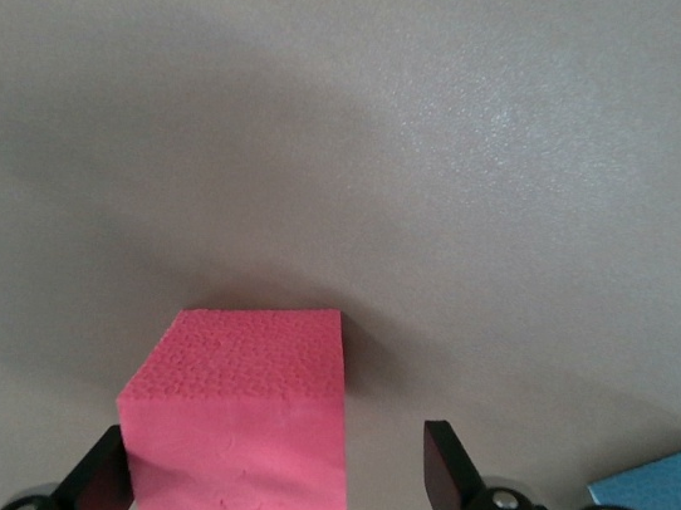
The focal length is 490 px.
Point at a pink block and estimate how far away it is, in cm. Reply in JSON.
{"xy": [233, 406], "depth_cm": 12.4}
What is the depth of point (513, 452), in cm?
19.5
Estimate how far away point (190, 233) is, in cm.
17.1
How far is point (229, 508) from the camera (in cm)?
13.2
